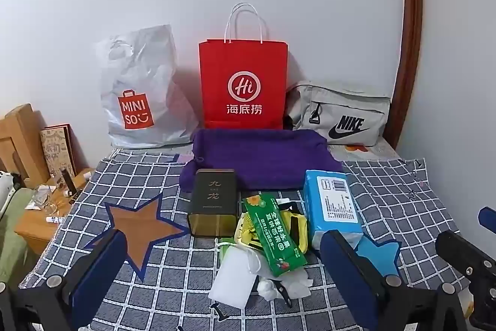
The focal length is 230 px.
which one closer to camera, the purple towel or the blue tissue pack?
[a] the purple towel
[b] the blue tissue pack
b
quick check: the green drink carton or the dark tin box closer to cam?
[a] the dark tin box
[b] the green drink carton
b
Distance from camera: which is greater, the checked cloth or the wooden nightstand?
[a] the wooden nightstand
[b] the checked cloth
a
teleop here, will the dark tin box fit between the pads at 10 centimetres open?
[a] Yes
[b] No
a
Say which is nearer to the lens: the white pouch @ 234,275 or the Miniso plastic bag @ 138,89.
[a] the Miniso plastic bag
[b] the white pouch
b
